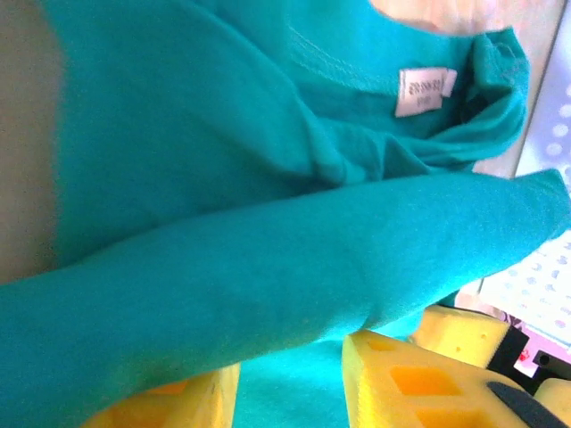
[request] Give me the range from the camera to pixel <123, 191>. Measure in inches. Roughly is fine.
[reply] 3 in
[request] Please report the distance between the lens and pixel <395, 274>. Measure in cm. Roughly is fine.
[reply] 9 cm
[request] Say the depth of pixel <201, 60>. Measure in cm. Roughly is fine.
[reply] 7 cm
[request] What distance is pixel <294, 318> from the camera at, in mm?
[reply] 72 mm
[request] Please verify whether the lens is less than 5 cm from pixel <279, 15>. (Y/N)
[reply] N
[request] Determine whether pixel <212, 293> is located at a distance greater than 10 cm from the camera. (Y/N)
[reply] N
